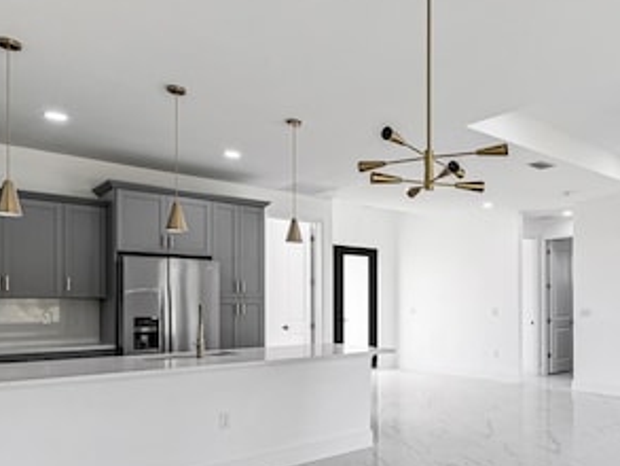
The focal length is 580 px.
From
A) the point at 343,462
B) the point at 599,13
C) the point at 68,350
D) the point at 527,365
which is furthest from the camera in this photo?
the point at 527,365

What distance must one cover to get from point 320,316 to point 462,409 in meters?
2.52

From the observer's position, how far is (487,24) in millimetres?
3087

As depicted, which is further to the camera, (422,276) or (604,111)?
(422,276)

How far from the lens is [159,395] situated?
408 cm

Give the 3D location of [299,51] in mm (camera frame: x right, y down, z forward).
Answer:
(-13, -1055, 3710)

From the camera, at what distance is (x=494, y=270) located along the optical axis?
9.14 meters

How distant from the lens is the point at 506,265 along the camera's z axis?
8932 mm

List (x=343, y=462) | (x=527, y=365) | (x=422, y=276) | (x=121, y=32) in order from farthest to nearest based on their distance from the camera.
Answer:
(x=422, y=276)
(x=527, y=365)
(x=343, y=462)
(x=121, y=32)

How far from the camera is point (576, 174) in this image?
6025 millimetres

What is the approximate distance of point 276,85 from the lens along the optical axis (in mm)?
4288

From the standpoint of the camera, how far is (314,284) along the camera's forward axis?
8168mm

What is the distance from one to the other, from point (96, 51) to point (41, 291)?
292 centimetres

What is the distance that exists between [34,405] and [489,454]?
3.16 meters

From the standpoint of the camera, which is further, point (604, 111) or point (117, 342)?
point (117, 342)

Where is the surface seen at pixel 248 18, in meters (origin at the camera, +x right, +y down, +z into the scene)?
(-0.27, -1.10, 3.35)

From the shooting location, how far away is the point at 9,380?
364 centimetres

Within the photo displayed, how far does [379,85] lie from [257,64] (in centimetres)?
80

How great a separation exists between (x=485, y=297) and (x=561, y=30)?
6729 mm

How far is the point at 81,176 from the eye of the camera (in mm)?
6710

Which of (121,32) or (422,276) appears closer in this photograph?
(121,32)

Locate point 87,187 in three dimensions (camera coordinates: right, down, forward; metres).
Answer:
(-2.13, -0.41, 6.73)

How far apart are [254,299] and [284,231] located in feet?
6.15
